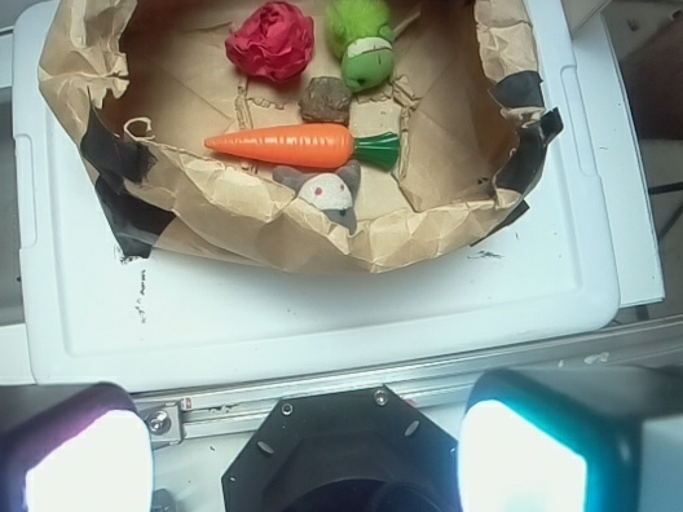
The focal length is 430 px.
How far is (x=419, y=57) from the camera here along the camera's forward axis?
30.7 cm

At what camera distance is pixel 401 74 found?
0.31 meters

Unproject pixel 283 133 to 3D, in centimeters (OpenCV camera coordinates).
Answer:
(-3.7, -7.9, 27.5)

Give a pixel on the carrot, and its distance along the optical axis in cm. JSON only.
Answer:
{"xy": [287, 144], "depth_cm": 27.4}

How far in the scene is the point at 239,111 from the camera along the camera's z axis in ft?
0.95

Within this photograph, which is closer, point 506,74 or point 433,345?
point 506,74

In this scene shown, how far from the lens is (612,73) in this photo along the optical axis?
32.7 centimetres

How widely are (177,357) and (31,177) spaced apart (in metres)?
0.17

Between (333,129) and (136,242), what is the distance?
0.15m

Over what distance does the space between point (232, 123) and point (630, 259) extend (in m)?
0.30

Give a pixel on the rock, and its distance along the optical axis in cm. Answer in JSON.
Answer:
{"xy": [325, 101], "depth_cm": 28.0}

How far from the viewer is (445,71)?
1.009ft

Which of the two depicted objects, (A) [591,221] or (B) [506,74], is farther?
(A) [591,221]

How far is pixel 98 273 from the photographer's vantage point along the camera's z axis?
0.28 m

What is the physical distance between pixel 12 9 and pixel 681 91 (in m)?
0.61

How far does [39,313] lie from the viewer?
26.8 cm

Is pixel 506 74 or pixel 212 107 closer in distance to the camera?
pixel 506 74

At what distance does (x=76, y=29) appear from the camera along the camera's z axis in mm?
188

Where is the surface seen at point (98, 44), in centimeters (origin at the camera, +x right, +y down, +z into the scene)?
(-12.2, -10.8, 19.9)
